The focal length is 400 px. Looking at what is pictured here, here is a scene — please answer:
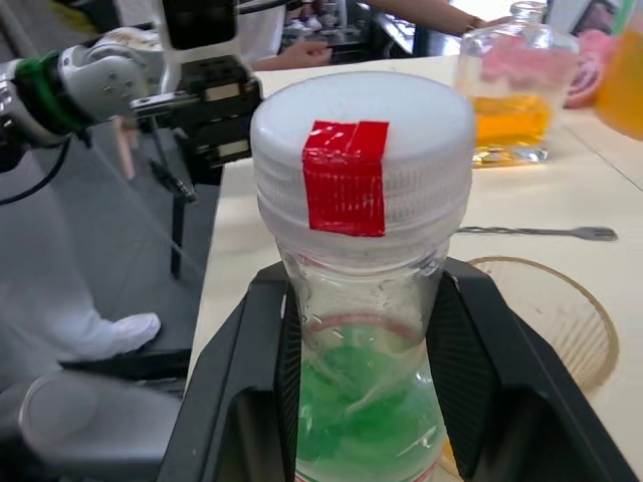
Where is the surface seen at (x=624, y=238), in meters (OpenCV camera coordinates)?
(0.243, 0.001, 0.316)

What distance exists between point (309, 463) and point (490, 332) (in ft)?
0.205

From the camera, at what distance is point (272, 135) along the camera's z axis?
6.1 cm

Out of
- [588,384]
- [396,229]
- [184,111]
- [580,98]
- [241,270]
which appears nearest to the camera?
[396,229]

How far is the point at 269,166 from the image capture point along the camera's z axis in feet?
0.202

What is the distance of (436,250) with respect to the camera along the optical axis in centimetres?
6.9

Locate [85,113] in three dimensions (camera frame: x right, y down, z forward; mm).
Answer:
(-183, -95, 303)

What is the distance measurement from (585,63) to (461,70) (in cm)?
23.3

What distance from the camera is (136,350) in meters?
1.145

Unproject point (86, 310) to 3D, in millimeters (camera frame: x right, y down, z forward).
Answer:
(-609, 191, 1012)

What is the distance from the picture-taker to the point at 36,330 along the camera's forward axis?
880 mm

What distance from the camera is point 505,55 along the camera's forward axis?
346 mm

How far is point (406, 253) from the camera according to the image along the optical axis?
2.52 inches

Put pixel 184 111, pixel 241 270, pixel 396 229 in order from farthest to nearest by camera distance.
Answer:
pixel 241 270
pixel 184 111
pixel 396 229

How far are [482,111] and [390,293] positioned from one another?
0.353 m

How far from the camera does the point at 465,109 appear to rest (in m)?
0.066

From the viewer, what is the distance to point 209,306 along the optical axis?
278mm

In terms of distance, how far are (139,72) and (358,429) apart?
291 millimetres

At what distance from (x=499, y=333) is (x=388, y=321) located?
0.068ft

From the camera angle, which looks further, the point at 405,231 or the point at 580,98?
the point at 580,98

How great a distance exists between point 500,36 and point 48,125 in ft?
1.266

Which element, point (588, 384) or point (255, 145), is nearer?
point (255, 145)

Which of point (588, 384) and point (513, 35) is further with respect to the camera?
point (513, 35)
